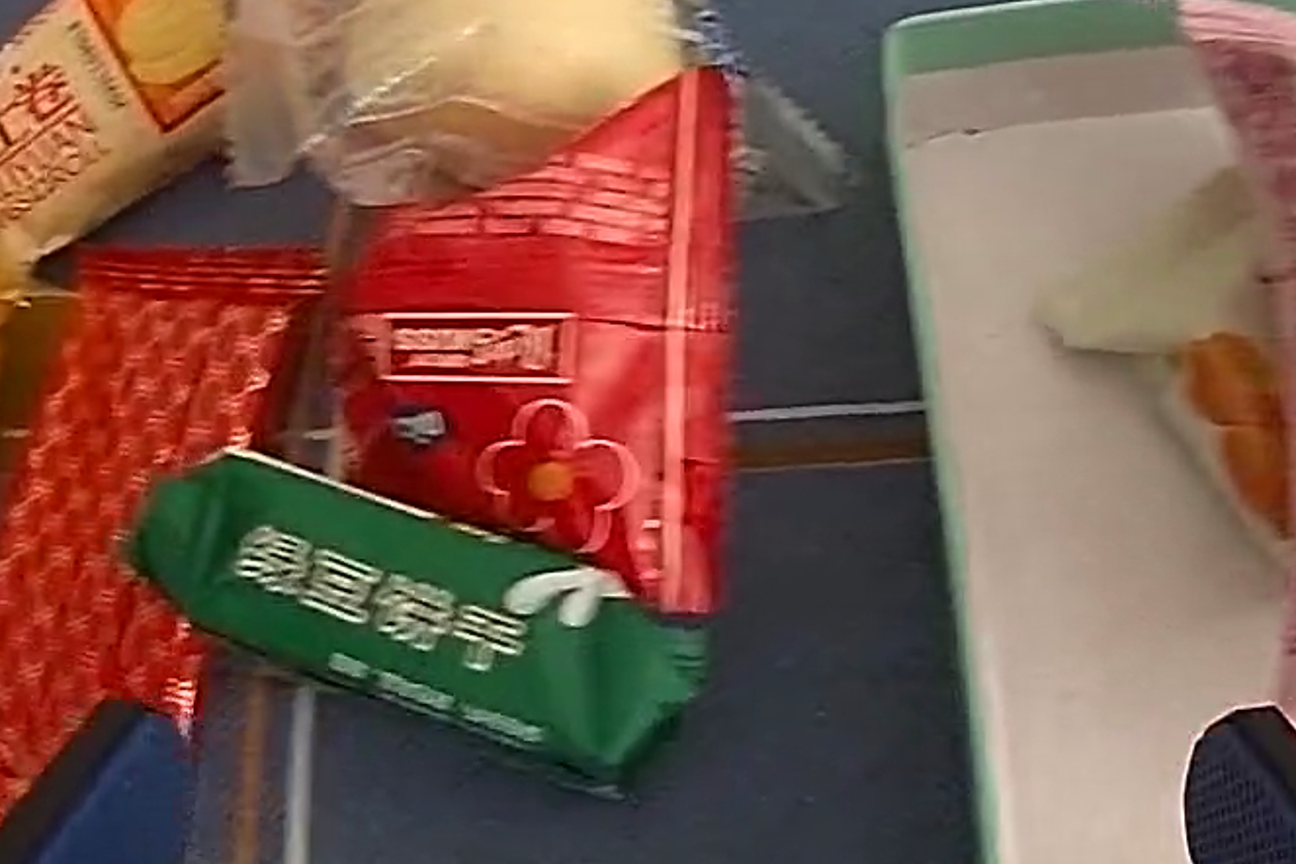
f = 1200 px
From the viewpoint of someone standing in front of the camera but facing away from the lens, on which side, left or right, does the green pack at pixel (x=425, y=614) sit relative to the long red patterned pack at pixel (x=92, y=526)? right
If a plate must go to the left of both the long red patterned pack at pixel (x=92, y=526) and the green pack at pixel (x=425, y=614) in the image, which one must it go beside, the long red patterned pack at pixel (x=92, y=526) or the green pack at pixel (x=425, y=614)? the long red patterned pack
